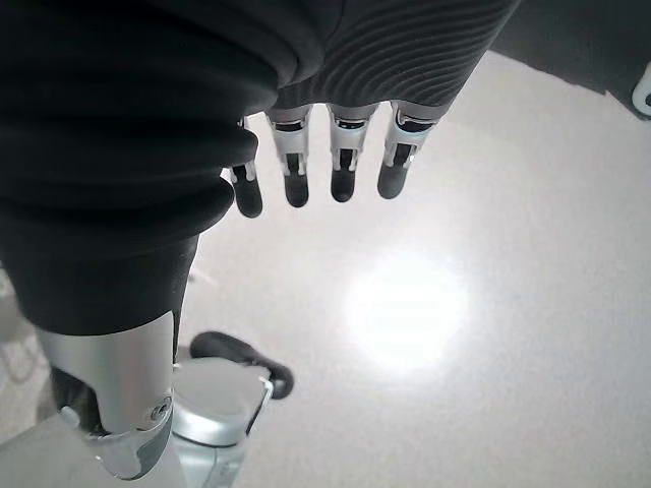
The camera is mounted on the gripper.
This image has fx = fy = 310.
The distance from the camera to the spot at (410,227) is 64.0 cm.
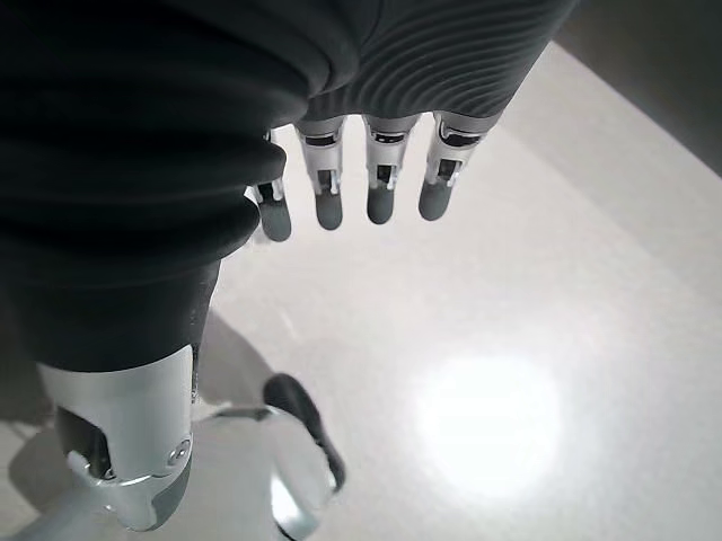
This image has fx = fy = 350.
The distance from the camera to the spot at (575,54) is 60.9 cm.
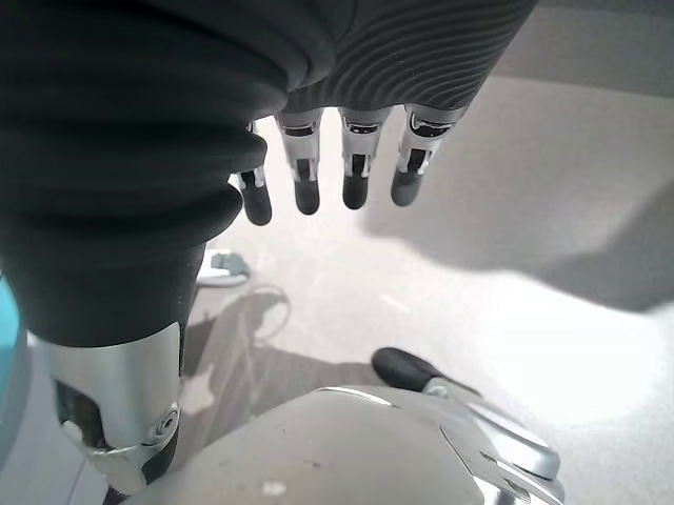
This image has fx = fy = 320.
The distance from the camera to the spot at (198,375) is 74.1 cm.
